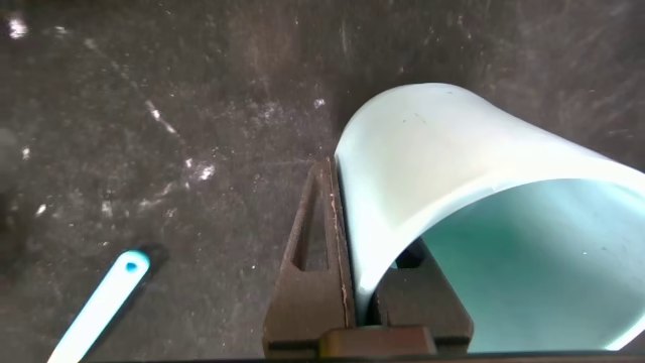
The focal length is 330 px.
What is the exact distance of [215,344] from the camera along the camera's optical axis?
8.03 inches

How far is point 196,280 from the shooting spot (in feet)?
0.606

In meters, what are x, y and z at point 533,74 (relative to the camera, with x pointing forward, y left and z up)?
(0.179, -0.121, 0.059)

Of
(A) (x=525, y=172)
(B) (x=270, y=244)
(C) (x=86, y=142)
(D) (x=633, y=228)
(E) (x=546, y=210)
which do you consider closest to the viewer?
(A) (x=525, y=172)

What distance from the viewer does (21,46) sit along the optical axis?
0.129m

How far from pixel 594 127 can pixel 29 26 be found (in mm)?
296

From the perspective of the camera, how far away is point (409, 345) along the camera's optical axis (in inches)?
2.47

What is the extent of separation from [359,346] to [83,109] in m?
0.150

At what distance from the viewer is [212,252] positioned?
0.591 feet

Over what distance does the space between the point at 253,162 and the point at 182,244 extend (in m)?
0.060

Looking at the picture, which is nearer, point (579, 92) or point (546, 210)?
point (546, 210)

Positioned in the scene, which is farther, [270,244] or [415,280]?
[270,244]

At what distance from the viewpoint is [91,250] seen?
6.52 inches

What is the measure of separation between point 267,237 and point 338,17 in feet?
0.388

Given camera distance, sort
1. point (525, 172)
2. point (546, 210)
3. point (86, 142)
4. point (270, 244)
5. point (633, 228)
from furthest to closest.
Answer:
point (270, 244) → point (86, 142) → point (546, 210) → point (633, 228) → point (525, 172)

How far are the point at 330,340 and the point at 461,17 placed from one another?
0.162 m

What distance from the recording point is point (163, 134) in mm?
152

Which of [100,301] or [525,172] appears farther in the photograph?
[100,301]

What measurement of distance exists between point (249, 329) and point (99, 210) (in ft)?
0.368

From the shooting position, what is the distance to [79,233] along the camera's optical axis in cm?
16.1

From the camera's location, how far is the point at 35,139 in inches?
5.61

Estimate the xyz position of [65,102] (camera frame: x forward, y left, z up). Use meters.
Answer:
(0.139, 0.109, 0.034)

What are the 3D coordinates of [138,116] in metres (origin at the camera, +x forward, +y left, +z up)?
(0.147, 0.081, 0.029)
